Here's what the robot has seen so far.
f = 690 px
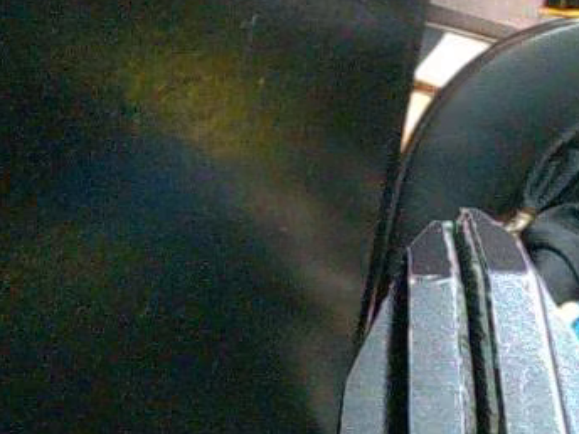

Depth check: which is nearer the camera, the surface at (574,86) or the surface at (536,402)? I'd say the surface at (536,402).
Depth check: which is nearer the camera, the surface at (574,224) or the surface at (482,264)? Should be the surface at (482,264).
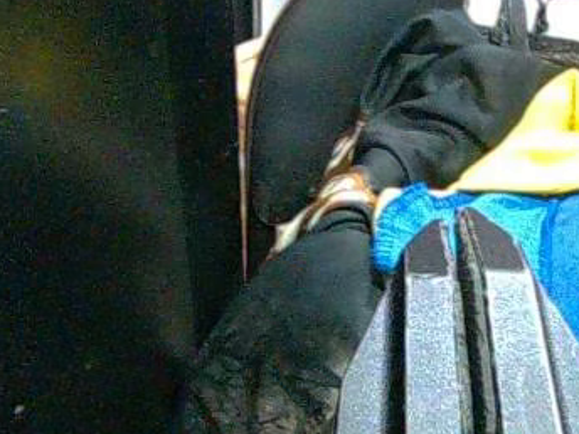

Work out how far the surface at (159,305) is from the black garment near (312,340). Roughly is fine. ~4 in
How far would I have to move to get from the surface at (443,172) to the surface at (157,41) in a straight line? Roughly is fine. I'd say 5 in.
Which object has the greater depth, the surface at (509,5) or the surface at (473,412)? My answer is the surface at (509,5).
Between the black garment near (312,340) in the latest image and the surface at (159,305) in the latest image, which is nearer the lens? I'd say the black garment near (312,340) in the latest image.
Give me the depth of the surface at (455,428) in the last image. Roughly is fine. About 3 in from the camera.
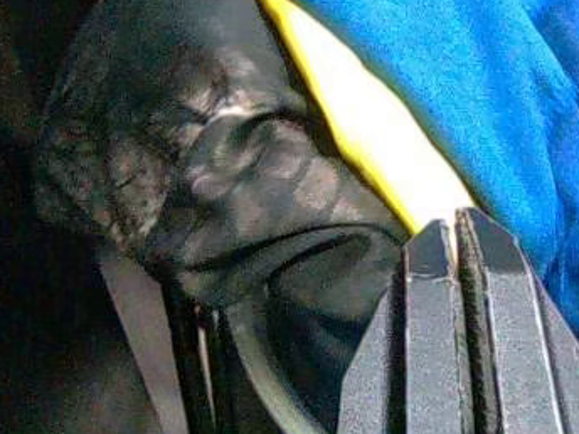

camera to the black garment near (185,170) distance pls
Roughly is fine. It's roughly 6 in from the lens.
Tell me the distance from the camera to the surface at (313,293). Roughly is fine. About 6 in.
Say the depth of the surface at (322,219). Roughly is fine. About 6 in from the camera.
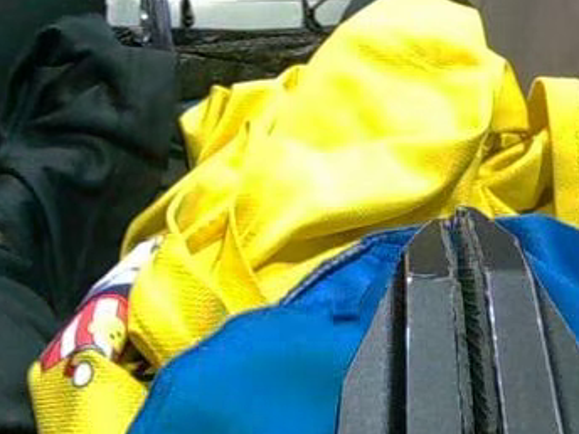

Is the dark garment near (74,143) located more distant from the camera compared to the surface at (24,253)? Yes.
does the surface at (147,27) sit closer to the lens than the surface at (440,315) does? No.
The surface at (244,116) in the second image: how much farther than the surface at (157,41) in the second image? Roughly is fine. Approximately 7 in.
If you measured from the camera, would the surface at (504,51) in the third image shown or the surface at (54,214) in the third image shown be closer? Looks like the surface at (504,51) in the third image shown.
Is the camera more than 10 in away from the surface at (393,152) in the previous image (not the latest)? No.
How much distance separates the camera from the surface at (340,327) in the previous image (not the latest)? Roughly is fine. I'd estimate 6 in.
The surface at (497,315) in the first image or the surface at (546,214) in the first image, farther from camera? The surface at (546,214) in the first image, by depth.
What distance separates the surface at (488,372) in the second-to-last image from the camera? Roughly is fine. Close to 3 in.
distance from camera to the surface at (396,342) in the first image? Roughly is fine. About 3 in.
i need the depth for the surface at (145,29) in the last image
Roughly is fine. 14 in or so.
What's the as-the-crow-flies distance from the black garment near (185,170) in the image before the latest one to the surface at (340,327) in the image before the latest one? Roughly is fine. That's roughly 2 in.
